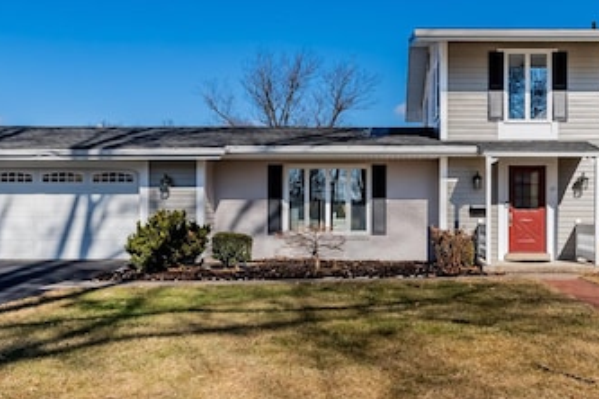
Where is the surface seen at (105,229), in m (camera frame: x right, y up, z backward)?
(-4.41, -0.66, -14.39)

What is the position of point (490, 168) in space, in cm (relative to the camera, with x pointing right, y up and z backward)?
(407, 67, -1237)

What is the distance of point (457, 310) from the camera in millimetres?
8091

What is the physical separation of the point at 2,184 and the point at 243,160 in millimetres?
5560

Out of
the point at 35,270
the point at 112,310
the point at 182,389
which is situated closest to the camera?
the point at 182,389

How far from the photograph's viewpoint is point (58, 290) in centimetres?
1038

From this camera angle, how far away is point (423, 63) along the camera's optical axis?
16.5m

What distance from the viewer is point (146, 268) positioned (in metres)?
12.0

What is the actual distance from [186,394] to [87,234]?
10243 millimetres

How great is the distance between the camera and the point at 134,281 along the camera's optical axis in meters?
11.2

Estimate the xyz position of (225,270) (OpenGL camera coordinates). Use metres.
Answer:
(-1.47, -1.44, -12.57)

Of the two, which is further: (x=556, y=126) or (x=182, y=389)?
(x=556, y=126)

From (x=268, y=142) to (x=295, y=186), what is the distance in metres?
1.17

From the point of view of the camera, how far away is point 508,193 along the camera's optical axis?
13.0 m

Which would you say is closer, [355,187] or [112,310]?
[112,310]

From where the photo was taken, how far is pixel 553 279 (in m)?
10.9

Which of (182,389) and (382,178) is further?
(382,178)

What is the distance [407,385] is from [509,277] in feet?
22.4

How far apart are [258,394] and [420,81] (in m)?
15.0

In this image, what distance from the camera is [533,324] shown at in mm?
7115

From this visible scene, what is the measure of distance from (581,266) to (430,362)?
750cm

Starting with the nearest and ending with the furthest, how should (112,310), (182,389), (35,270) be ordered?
(182,389) → (112,310) → (35,270)

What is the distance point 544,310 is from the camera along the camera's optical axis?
797 cm
